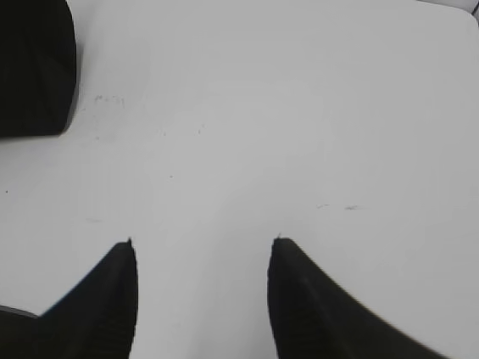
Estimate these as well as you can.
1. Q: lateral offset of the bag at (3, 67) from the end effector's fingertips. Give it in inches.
Left by 6.7 inches
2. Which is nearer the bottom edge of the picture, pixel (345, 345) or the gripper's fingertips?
Pixel (345, 345)
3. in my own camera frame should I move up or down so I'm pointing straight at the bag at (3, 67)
Up
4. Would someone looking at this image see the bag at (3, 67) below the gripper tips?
No
